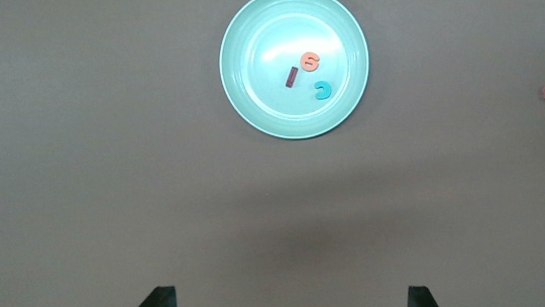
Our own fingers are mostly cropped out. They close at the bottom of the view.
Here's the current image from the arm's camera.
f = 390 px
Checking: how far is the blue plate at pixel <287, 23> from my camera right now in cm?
52.5 centimetres or so.

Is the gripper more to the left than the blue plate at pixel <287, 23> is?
no

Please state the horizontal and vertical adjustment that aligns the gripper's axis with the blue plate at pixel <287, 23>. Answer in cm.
It's 3.2 centimetres left and 19.5 centimetres up.

